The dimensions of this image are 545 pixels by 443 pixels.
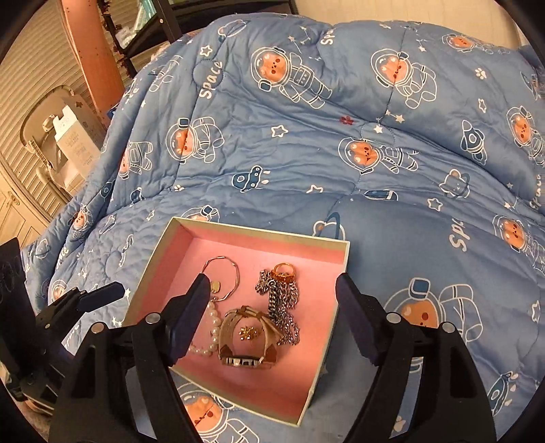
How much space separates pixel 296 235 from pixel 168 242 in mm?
154

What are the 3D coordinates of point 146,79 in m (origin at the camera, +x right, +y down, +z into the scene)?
(-0.284, -0.318, 0.331)

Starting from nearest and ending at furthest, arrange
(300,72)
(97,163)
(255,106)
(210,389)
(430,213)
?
(210,389)
(430,213)
(300,72)
(255,106)
(97,163)

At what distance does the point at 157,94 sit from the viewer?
27.4 centimetres

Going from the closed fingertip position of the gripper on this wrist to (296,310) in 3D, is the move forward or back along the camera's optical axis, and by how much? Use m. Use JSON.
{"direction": "forward", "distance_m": 0.053}

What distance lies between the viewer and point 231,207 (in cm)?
28.8

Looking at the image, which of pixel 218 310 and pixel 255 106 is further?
pixel 255 106

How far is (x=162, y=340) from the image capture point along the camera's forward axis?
0.062 m

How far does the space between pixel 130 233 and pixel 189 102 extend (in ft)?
0.827

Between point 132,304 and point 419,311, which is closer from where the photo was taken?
point 419,311

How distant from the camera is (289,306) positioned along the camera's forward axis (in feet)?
0.604

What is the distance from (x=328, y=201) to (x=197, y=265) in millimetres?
176

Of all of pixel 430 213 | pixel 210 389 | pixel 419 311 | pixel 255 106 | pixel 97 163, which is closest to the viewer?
pixel 210 389

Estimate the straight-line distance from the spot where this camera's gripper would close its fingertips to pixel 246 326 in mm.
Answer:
89

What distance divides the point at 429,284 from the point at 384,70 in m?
0.286

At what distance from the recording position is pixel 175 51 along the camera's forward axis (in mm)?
365

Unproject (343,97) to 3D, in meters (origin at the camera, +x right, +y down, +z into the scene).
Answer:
(0.108, -0.182, 0.262)

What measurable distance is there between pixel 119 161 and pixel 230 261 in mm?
353

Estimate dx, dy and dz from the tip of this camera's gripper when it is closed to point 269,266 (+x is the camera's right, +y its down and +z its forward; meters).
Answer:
(-0.004, 0.012, 0.087)

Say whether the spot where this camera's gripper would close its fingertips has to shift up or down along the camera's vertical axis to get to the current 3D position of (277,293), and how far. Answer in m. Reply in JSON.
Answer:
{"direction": "down", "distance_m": 0.034}

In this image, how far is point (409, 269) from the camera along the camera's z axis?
15.8cm

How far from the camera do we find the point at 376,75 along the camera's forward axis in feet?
0.725

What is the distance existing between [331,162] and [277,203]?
9.8 centimetres

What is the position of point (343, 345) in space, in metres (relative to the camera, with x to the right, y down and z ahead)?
(0.061, 0.108, 0.149)

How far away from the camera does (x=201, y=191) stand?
32.8cm

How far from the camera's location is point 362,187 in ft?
0.833

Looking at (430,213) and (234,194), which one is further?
(234,194)
